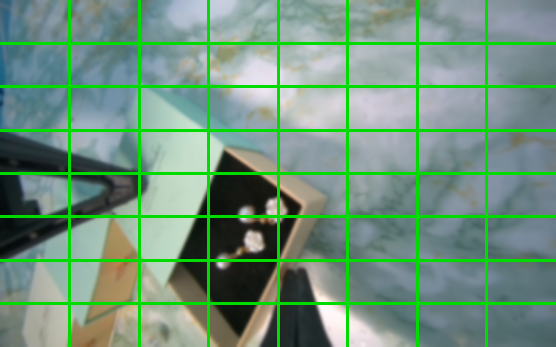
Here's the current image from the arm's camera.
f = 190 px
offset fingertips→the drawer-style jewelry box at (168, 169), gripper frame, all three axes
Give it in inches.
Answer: left by 2.9 inches / up by 1.4 inches / forward by 1.6 inches
